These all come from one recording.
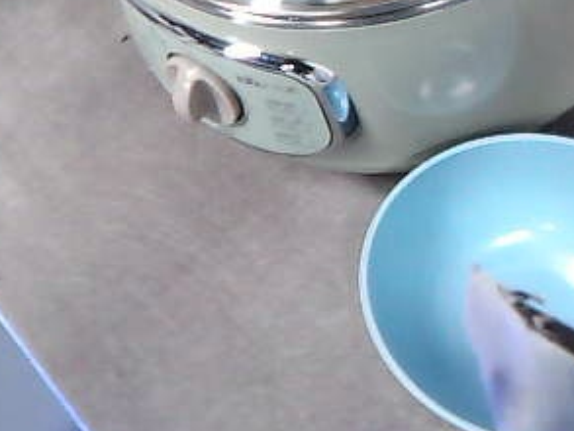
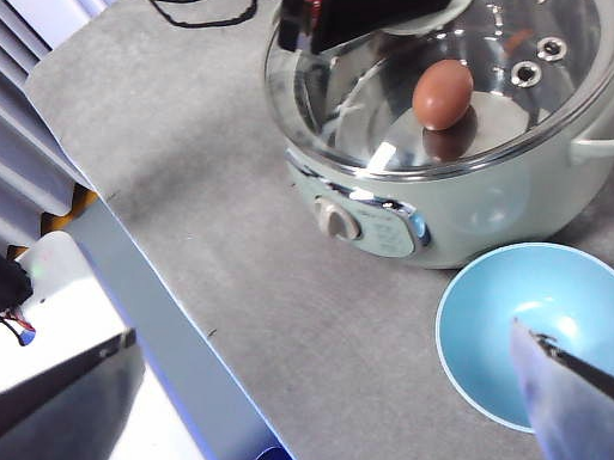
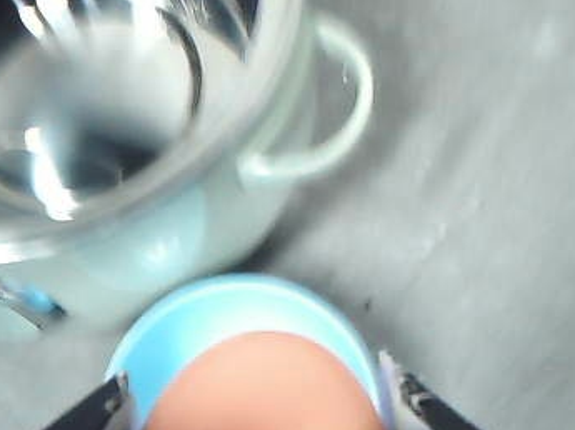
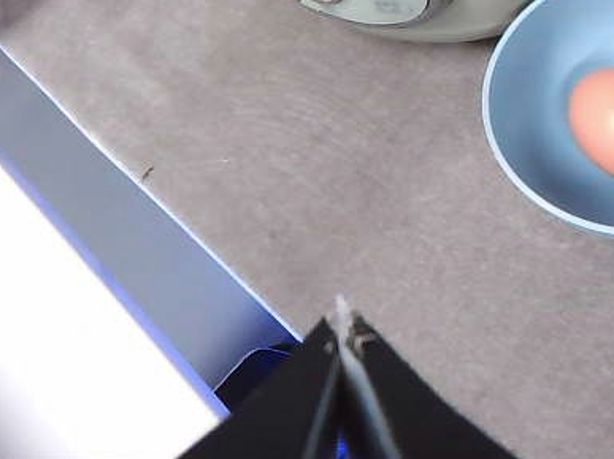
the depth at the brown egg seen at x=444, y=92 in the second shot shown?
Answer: 0.395 metres
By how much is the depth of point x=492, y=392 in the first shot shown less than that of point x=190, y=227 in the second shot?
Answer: 0.398 metres
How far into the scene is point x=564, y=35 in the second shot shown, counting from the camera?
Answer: 0.356 metres
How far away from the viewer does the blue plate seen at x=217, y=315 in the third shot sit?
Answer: 0.353 metres
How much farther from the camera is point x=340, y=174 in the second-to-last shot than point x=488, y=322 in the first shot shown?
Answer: 0.285 metres
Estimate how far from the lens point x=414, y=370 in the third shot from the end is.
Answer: 0.389 metres
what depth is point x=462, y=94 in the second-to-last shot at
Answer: 0.435 metres
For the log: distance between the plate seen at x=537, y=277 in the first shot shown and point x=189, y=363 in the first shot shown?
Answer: 0.156 metres
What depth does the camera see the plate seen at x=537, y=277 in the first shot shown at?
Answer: 0.389 metres
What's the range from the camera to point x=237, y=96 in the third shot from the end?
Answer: 0.612 metres
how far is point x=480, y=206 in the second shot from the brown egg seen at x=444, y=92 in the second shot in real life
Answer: 0.111 metres
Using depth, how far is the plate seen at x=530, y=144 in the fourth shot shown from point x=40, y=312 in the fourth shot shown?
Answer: 0.275 metres
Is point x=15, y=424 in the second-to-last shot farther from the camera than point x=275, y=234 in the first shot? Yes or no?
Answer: no
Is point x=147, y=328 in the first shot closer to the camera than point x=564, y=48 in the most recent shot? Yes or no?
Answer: no
